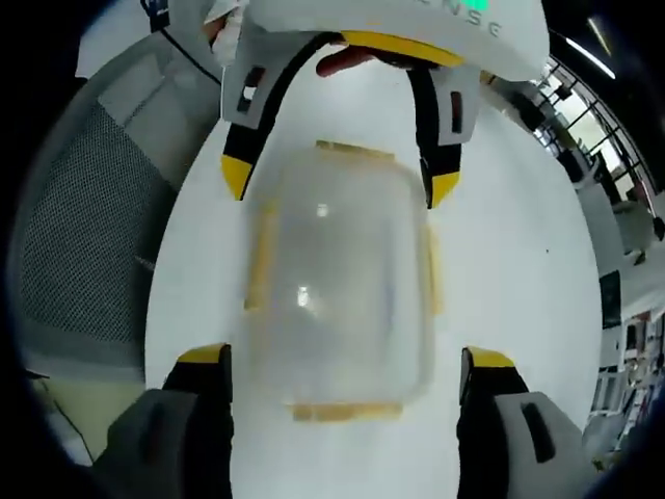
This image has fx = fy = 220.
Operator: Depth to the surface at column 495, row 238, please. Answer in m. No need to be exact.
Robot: 0.26 m
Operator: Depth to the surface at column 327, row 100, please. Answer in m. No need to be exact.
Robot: 0.27 m
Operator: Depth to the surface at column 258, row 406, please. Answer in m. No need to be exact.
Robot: 0.15 m
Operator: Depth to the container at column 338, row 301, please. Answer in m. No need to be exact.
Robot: 0.19 m
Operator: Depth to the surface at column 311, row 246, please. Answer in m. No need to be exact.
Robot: 0.20 m
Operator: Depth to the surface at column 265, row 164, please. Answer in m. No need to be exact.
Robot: 0.22 m
